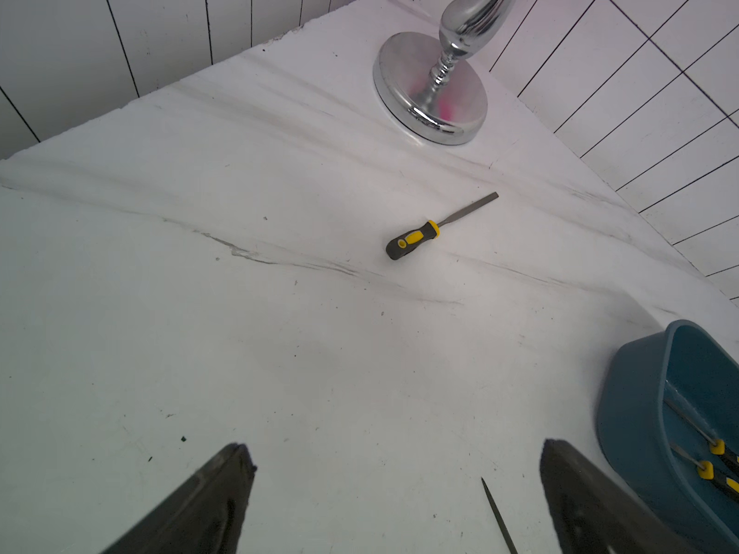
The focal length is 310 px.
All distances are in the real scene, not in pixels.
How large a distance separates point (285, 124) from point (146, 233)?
146 millimetres

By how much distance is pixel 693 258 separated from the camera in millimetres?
471

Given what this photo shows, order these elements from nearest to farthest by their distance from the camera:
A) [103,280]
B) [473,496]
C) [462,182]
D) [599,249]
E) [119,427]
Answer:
[119,427]
[103,280]
[473,496]
[462,182]
[599,249]

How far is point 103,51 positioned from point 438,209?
0.30 metres

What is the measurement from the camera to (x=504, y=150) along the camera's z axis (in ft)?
1.31

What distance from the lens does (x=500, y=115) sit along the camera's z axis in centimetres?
42.6

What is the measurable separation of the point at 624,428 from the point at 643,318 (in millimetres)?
186

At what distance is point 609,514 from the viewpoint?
62 millimetres

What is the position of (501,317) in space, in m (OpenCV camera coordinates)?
(0.130, 0.037, 0.299)

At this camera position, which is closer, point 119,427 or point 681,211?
point 119,427

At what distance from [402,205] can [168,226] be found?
0.639 ft

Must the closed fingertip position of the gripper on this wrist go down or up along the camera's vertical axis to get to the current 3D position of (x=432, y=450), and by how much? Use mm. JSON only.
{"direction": "down", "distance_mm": 71}

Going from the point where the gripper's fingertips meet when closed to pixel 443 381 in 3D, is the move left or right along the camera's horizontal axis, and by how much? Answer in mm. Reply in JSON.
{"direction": "right", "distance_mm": 57}

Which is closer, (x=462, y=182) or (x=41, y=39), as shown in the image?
(x=41, y=39)

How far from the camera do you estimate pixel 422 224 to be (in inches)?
12.00

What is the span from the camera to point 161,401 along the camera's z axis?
187mm

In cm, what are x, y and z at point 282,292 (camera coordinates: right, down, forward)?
(-6.4, 1.1, 23.4)

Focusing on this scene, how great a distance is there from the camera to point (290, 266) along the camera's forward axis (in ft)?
0.80

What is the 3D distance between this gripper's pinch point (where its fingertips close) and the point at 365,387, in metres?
0.14

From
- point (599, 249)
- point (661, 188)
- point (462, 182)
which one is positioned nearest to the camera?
point (462, 182)

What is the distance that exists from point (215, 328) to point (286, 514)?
0.12 metres

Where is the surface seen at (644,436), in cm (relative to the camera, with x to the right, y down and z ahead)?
(22.7, 12.3, 24.6)

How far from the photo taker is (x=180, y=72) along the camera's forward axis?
29.7 centimetres

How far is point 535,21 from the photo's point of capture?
414 millimetres

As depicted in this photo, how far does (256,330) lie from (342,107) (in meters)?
0.23

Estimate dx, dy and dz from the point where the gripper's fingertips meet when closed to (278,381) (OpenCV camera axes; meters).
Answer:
(-0.065, 0.016, 0.117)

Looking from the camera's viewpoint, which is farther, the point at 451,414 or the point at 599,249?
the point at 599,249
